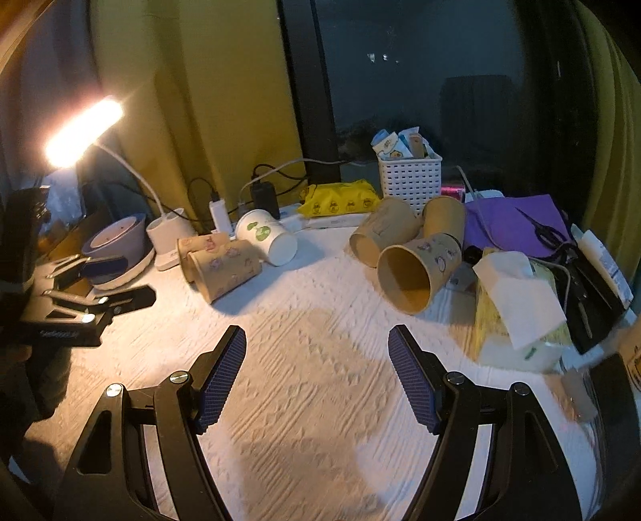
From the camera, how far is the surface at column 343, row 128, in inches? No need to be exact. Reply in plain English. The surface at column 343, row 128 sits 17in from the camera.
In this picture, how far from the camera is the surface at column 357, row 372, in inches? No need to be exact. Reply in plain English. The distance from the camera to the surface at column 357, row 372 is 8in.
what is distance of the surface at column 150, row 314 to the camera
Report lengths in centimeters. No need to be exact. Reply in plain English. The distance between the lens and the surface at column 150, row 314 is 30cm.
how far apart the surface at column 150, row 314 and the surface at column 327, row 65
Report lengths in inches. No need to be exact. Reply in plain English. The estimated distance from the surface at column 327, row 65 to the surface at column 150, row 314 is 21in.
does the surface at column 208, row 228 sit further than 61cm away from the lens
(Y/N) N
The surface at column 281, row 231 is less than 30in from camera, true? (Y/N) Y
